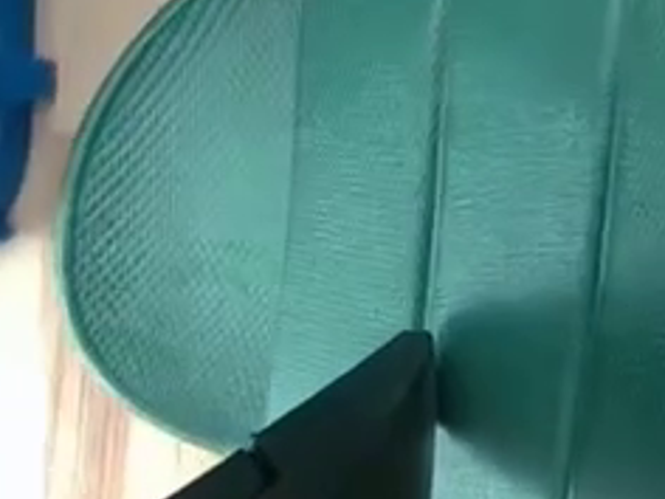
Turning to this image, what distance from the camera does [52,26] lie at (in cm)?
21.1

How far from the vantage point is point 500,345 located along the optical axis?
0.103 metres

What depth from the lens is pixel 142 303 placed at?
0.150 m

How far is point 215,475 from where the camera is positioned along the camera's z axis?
0.073m

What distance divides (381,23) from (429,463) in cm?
5.3

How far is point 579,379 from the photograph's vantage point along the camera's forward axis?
0.318 ft

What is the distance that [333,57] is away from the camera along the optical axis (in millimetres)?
119

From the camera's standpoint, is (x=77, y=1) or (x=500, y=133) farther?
(x=77, y=1)

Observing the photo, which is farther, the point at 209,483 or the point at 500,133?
the point at 500,133

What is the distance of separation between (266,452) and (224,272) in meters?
0.070

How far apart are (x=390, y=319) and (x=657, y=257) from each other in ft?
0.118

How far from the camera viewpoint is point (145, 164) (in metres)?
0.148

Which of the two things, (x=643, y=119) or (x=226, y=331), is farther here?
(x=226, y=331)

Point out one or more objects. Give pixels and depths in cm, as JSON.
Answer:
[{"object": "wide strap", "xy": [612, 122], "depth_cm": 9.3}]

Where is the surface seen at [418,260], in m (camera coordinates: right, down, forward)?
(0.011, 0.001, 0.110)

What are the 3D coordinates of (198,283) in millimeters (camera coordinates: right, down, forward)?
(-20, 5, 146)

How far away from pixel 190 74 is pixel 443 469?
0.071 meters

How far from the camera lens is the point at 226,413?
0.147 metres
